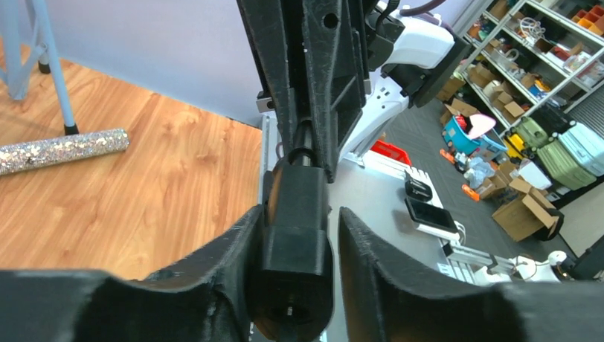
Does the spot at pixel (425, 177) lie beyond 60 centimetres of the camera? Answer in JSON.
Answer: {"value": true}
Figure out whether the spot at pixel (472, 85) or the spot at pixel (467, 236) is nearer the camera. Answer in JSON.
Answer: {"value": "spot at pixel (467, 236)"}
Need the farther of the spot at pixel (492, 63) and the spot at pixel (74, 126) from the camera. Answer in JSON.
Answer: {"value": "spot at pixel (492, 63)"}
